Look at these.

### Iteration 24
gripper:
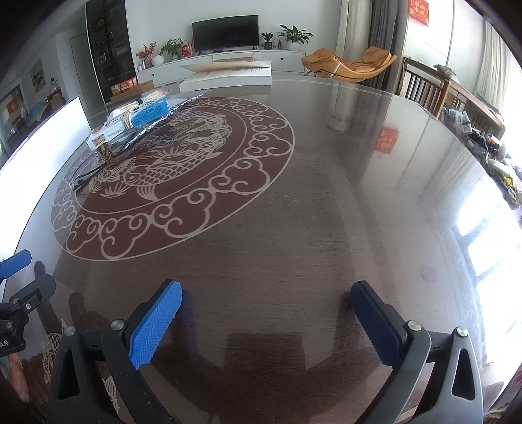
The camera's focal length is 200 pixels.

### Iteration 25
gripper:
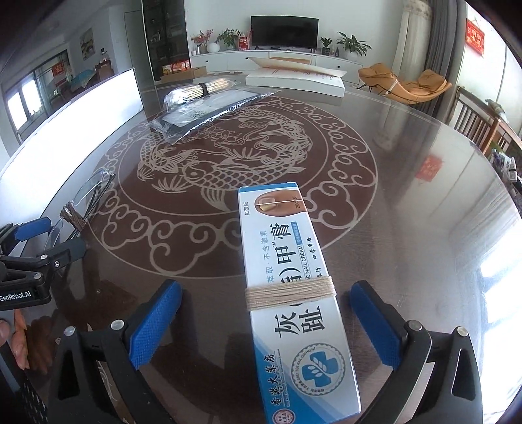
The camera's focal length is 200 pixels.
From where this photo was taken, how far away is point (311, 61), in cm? Around 186.3 cm.
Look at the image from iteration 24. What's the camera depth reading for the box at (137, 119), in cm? Around 21.6 cm.
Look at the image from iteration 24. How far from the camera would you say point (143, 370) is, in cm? Around 8.0 cm.
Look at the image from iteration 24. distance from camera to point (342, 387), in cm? Around 7.7 cm.
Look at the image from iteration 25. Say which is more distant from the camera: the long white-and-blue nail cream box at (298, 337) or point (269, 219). Point (269, 219).
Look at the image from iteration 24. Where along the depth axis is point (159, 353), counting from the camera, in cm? Around 8.8 cm.
